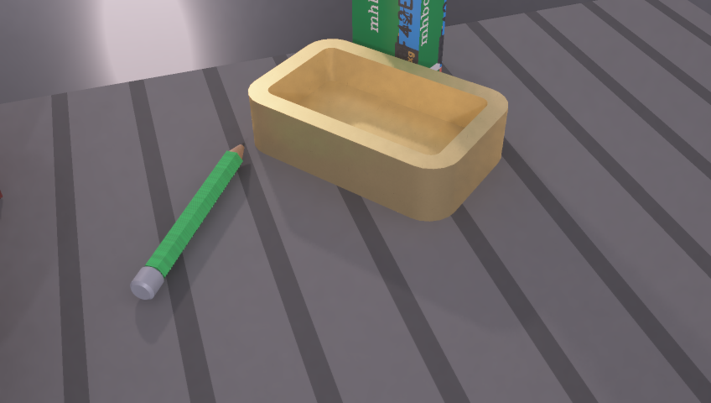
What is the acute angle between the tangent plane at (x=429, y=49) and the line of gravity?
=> Approx. 0 degrees
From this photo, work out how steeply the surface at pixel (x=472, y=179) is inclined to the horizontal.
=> Approx. 90 degrees
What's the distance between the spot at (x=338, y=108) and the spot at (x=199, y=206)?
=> Approx. 8.4 centimeters
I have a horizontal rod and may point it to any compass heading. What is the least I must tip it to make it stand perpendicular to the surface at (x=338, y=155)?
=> Approx. 0 degrees
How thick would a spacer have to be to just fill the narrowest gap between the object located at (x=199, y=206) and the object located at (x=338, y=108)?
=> Approx. 0.5 centimeters
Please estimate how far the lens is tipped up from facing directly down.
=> Approx. 49 degrees
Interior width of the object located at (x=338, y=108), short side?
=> Approx. 4.6 centimeters
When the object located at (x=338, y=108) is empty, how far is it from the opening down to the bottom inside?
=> Approx. 1.7 centimeters
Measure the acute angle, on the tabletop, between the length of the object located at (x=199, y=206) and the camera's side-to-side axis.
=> Approx. 73 degrees
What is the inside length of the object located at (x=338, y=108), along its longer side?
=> Approx. 8.2 centimeters
